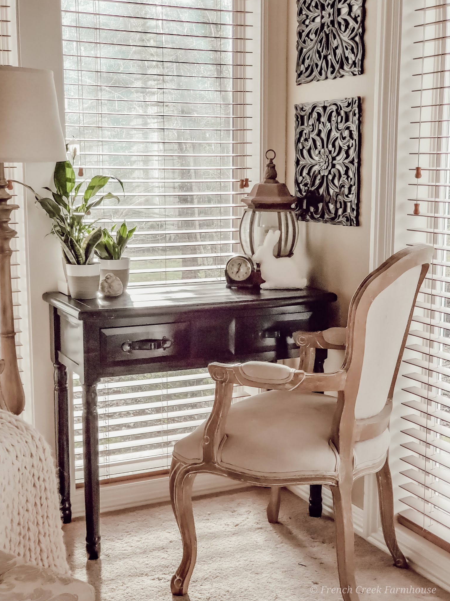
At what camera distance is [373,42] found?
7.23ft

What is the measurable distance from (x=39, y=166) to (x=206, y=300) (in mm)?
785

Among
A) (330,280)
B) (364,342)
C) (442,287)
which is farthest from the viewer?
(330,280)

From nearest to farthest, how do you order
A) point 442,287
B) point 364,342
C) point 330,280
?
point 364,342
point 442,287
point 330,280

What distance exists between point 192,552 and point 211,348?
66 cm

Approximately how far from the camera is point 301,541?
2.37 m

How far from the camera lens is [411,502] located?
7.44ft

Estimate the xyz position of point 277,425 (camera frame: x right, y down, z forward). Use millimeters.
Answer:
(151, 362, 1929)

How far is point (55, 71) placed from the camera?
239 cm

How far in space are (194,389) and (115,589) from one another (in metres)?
0.91

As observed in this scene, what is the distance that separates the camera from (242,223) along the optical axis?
102 inches

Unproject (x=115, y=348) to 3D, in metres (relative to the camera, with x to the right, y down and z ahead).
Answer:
(-0.35, 0.15, 2.14)

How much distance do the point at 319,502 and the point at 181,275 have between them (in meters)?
1.05

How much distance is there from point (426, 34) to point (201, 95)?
95 cm

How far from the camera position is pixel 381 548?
230 cm

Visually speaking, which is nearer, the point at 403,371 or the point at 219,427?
the point at 219,427

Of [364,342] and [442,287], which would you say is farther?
[442,287]

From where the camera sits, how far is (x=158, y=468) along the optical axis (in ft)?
9.12

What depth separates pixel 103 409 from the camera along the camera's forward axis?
8.75 ft

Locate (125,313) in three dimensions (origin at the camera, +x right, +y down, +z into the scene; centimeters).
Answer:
(-32, 4, 212)

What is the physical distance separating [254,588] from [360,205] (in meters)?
1.32

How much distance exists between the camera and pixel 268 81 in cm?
271

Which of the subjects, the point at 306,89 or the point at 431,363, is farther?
the point at 306,89
